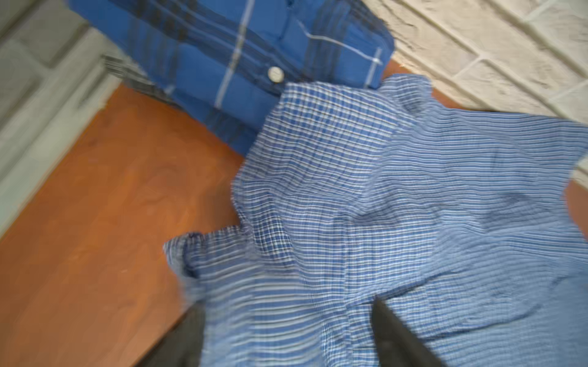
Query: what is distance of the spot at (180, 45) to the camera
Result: Around 15.1 centimeters
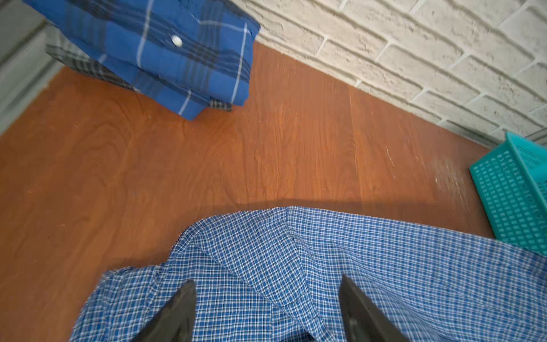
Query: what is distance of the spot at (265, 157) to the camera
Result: Around 33.4 centimeters
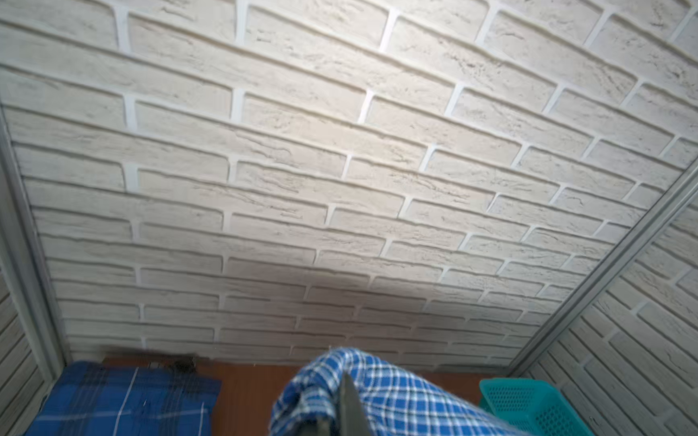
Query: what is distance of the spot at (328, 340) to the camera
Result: Around 68.2 centimeters
